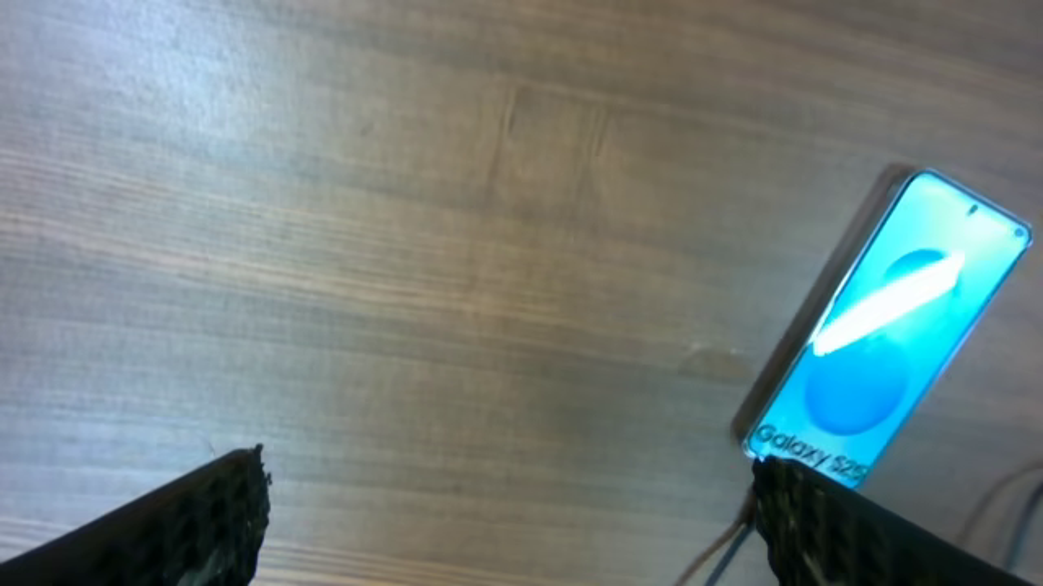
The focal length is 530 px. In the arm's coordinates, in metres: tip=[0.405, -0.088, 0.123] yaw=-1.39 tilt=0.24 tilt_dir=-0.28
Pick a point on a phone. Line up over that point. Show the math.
Phone: at (932, 246)
Where the gripper would land: (486, 298)
Gap right in the picture ≈ 0.194 m
Gap up in the picture ≈ 0.023 m
Picture right, in the arm's axes = (cos(yaw), sin(yaw)) = (cos(-1.39), sin(-1.39)) = (0.180, -0.984)
Picture up, in the arm's axes = (-sin(yaw), cos(yaw)) = (0.984, 0.180)
Move = gap right × picture right + gap up × picture up = 0.194 × (0.180, -0.984) + 0.023 × (0.984, 0.180) = (0.058, -0.187) m
Goal = tip + move = (0.405, -0.088) + (0.058, -0.187) = (0.463, -0.275) m
Length of the move = √(0.058² + (-0.187)²) = 0.196 m
Lined up to begin with (within 0.02 m)? 0.196 ≥ 0.02, so no
